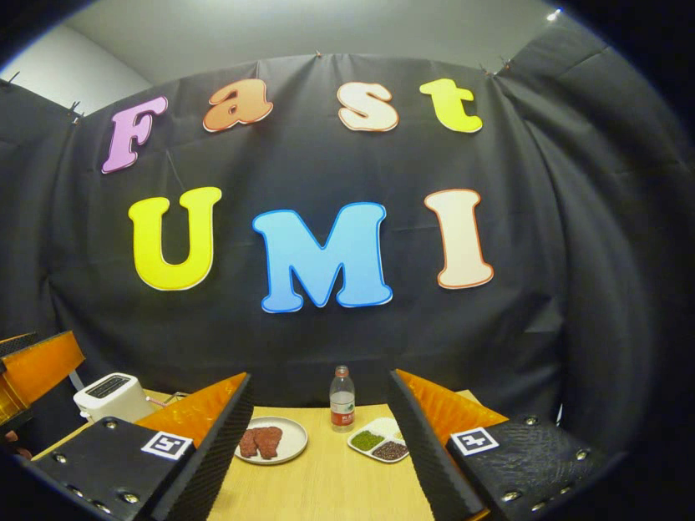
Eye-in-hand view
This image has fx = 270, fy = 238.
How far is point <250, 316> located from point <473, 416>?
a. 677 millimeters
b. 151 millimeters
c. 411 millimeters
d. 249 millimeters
a

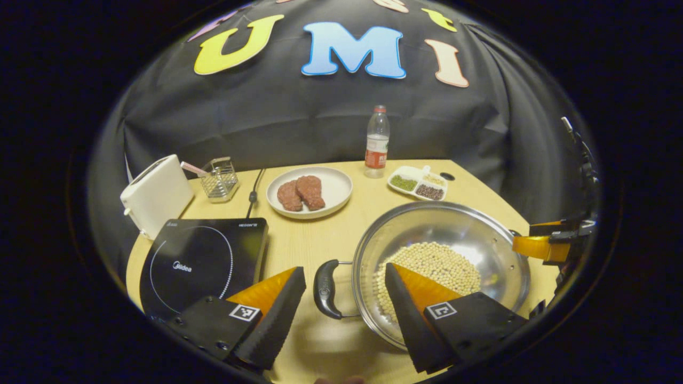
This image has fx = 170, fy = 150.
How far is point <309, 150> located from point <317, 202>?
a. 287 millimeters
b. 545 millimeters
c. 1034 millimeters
a

